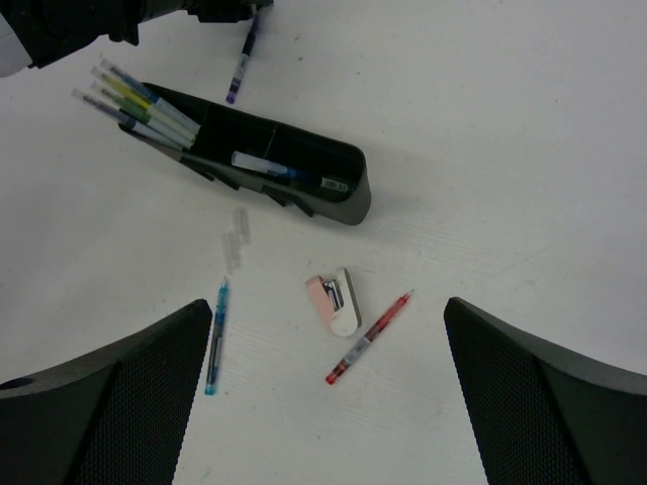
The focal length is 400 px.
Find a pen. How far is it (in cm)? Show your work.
Pixel: (374, 332)
Endpoints: (327, 383), (412, 291)
Size in the image = √((412 - 327)² + (383 - 291)²) = 125 px
True size ≈ 12.3 cm
Distance = focal length · true size / size in the image = 400 · 12.3 / 125 = 39.4 cm
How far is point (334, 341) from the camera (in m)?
0.40
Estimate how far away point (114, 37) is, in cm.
30.7
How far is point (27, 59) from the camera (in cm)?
26.2
